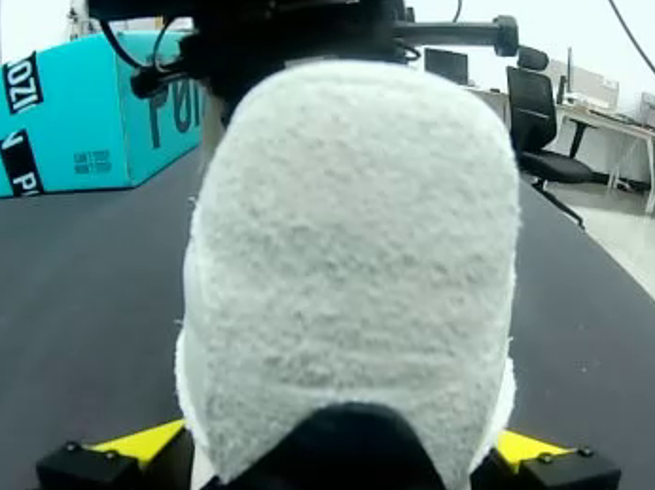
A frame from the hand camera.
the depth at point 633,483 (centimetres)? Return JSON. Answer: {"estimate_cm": 9.8}
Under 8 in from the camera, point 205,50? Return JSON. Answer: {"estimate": true}
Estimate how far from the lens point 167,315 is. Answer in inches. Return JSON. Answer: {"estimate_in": 7.4}
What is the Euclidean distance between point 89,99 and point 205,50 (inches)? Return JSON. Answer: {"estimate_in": 11.0}
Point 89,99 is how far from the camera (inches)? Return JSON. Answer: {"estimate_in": 12.4}
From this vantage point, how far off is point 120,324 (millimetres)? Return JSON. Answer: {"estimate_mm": 178}
